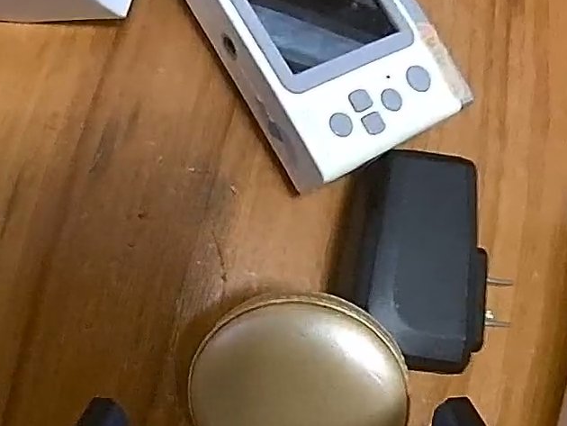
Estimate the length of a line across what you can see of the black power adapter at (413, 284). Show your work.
Real span ≈ 5.8 cm
Edge pixels: (391, 151), (428, 370)
Span in the image = sqrt((428 - 391)^2 + (370 - 151)^2) = 222 px
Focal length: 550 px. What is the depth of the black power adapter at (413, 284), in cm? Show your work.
Distance = focal length * real span / span in the image = 550 * 5.8 / 222 = 14.4 cm
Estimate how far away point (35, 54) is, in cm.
13.7
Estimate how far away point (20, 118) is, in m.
0.135
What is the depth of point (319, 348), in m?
0.123
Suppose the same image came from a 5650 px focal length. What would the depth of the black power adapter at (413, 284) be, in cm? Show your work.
Distance = focal length * real span / span in the image = 5650 * 5.8 / 222 = 147.6 cm
